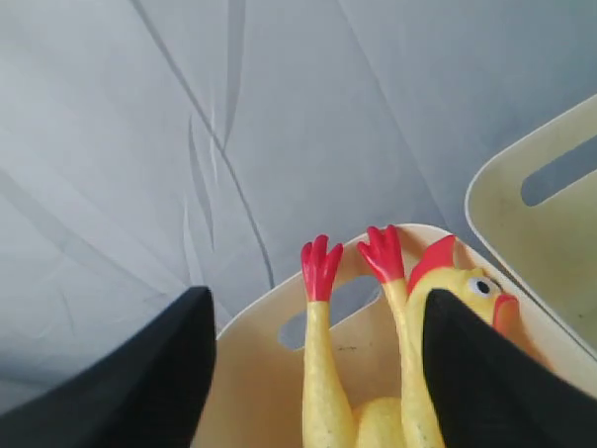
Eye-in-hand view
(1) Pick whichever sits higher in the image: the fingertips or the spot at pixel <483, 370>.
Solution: the fingertips
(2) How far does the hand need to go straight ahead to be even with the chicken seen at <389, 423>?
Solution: 101 millimeters
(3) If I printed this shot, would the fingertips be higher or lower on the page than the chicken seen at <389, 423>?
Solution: higher
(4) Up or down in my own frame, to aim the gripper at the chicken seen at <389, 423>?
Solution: down
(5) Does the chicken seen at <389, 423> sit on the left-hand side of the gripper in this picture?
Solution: no
